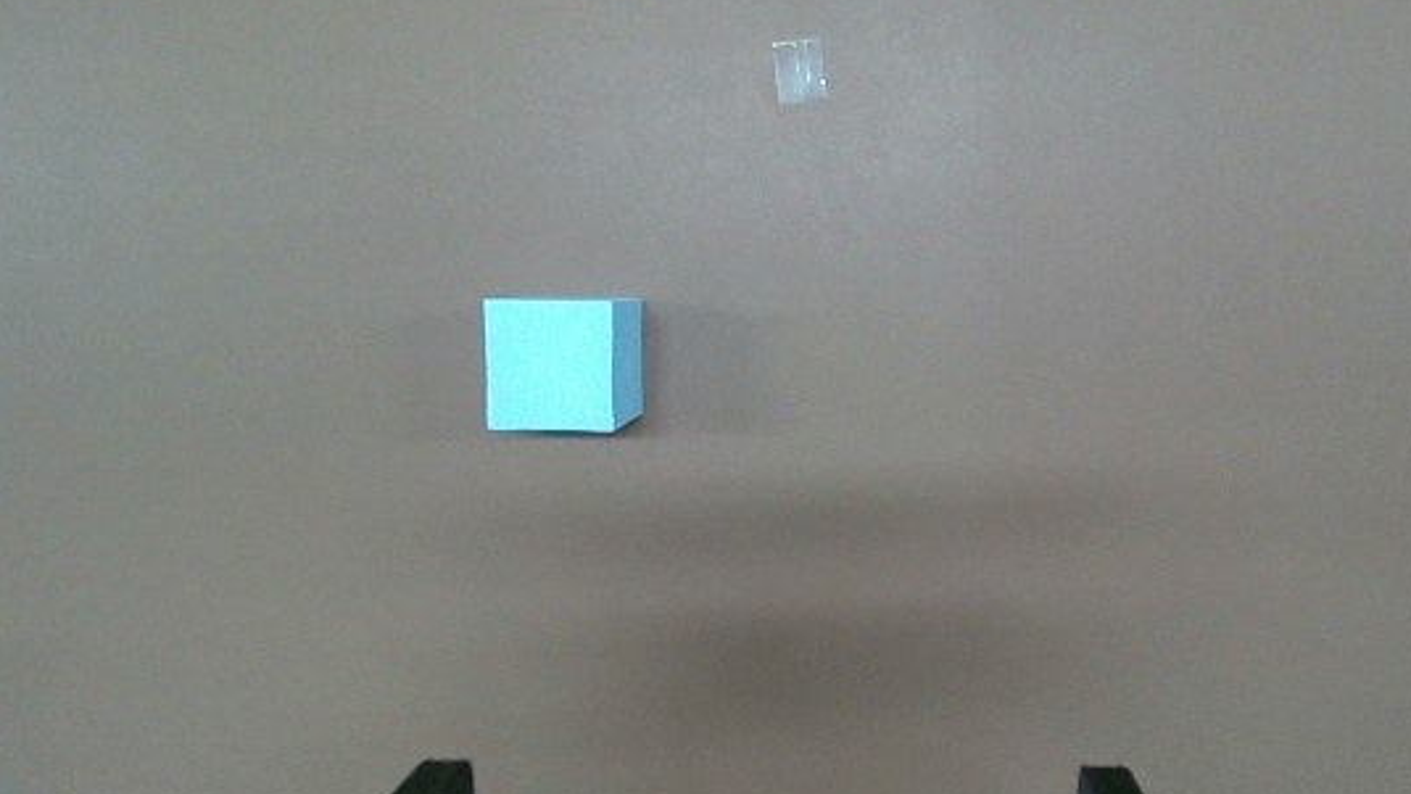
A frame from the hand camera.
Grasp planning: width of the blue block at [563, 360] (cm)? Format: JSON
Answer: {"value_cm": 7.3}
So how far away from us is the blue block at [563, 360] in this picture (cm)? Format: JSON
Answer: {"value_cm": 46.0}
